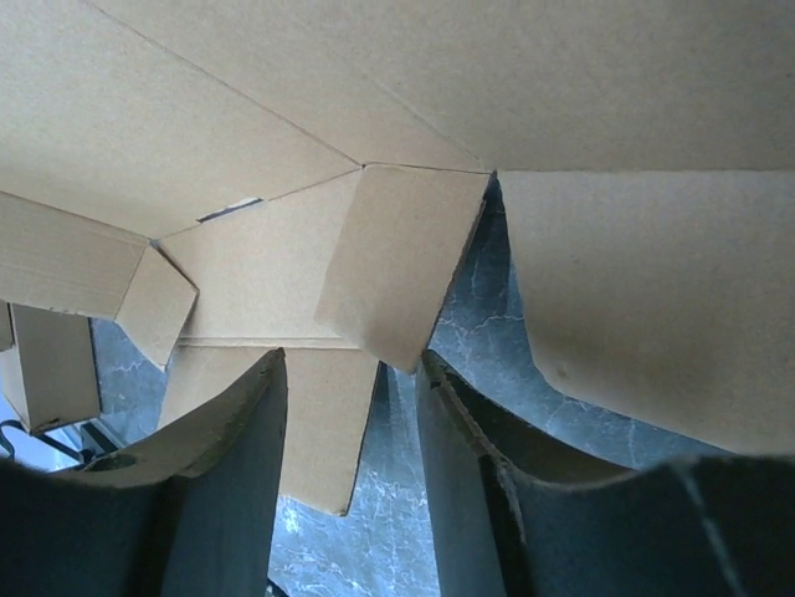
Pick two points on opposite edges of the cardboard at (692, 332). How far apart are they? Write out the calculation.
Actual span ≈ 5.5 cm
Edge pixels: (692, 173), (692, 435)
Span in pixels = 435 − 173 = 262 px
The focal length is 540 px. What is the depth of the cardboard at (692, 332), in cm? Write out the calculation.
Distance from the camera = focal length × actual span ÷ span in pixels = 540 × 5.5 ÷ 262 = 11.3 cm
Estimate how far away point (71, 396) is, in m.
0.491
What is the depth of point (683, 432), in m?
0.114
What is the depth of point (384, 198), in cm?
15.9
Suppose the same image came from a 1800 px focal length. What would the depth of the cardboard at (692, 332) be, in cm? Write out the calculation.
Distance from the camera = focal length × actual span ÷ span in pixels = 1800 × 5.5 ÷ 262 = 37.8 cm
